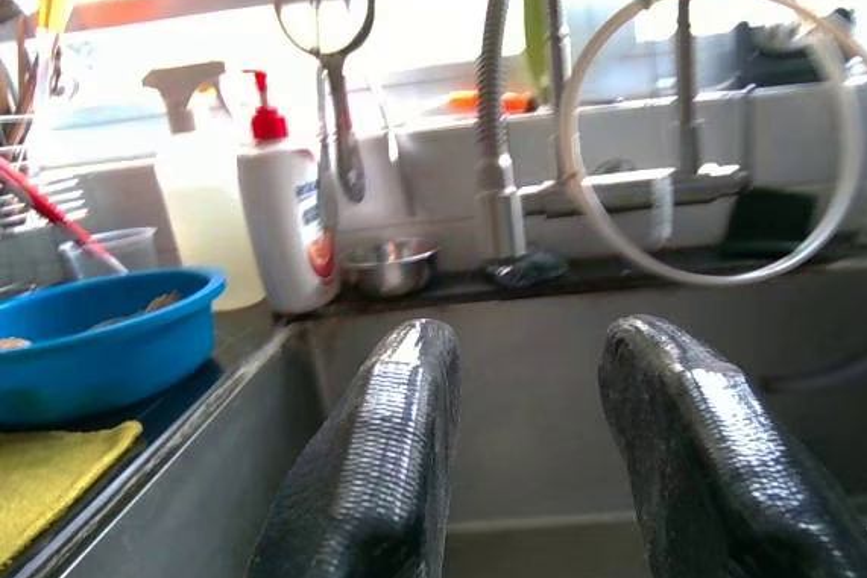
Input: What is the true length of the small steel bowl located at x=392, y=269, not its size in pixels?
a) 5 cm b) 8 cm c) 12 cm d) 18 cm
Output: b) 8 cm
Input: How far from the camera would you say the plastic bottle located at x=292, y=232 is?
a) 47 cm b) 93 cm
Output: a) 47 cm
